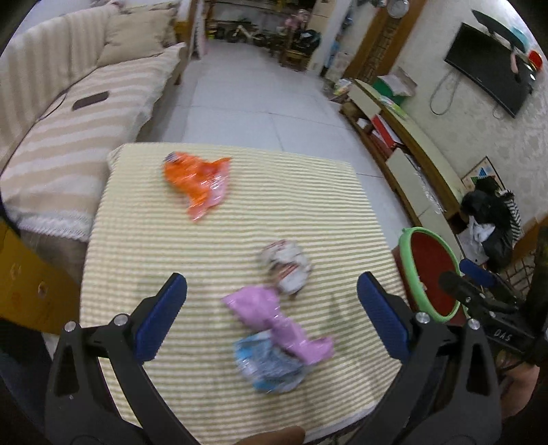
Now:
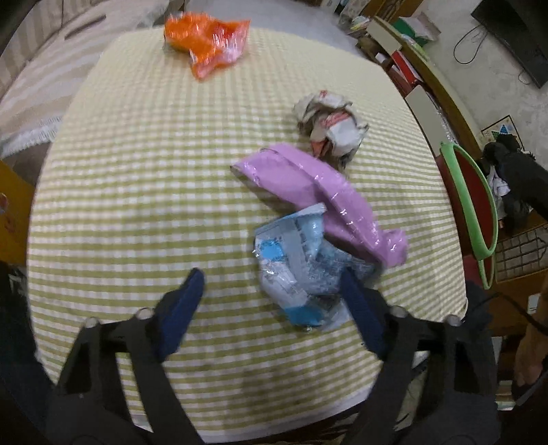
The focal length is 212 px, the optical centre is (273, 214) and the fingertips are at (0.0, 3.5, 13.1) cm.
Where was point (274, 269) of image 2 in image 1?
[245, 363]
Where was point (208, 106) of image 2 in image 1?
[203, 250]
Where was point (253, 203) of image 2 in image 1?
[237, 322]
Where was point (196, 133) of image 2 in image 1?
[197, 273]
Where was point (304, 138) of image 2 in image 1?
[269, 276]
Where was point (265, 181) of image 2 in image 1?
[241, 314]
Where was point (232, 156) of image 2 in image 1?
[222, 291]
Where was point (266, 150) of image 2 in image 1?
[242, 294]
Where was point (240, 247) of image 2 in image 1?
[230, 348]
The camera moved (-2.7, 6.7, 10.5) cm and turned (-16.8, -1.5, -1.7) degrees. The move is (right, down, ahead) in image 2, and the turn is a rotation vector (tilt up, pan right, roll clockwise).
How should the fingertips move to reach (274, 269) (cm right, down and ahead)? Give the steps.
Same point in image 1: (245, 363)
Lens distortion: too large to triangulate
Depth by eye ≈ 11.5 cm
Right of the camera = (x - centre x) * depth / focal length = (274 - 273) * 11.5 / 212 = 0.1 cm
Down from the camera = (y - centre y) * depth / focal length = (269 - 214) * 11.5 / 212 = 3.0 cm
From the fingertips = (right, down, depth) - fingertips = (0.1, 3.0, 11.5) - (0.0, 3.5, 13.1) = (0.1, -0.5, -1.6) cm
Between the fingers? yes
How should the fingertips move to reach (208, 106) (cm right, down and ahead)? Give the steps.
Same point in image 1: (203, 250)
Lens distortion: too large to triangulate
Depth by eye ≈ 17.5 cm
Right of the camera ≈ -6.2 cm
Down from the camera ≈ -10.2 cm
From the fingertips = (right, down, depth) - fingertips = (-6.2, -10.2, 17.5) - (0.0, 3.5, 13.1) = (-6.2, -13.7, 4.4) cm
Between the fingers? no
